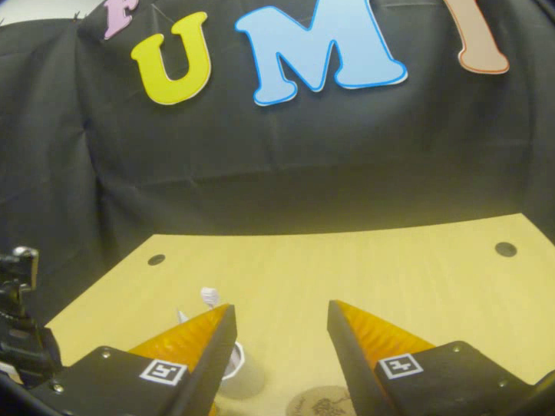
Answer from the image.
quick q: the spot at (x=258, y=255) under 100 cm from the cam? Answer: Yes
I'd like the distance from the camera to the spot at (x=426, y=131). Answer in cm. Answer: Approximately 43.1 cm
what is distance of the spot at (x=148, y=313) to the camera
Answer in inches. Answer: Approximately 15.5 in
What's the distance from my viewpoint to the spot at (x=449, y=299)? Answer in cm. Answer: Approximately 29.9 cm
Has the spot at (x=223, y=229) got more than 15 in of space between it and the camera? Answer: Yes
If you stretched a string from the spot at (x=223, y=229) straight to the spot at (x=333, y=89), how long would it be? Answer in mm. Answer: Approximately 573 mm
